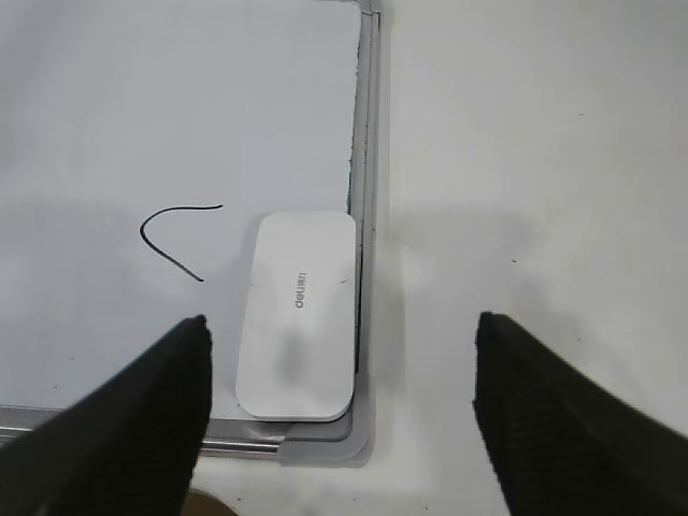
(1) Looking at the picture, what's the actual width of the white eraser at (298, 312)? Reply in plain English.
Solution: The white eraser at (298, 312): about 5.8 cm.
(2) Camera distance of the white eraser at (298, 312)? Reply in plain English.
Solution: The depth is 27.7 cm.
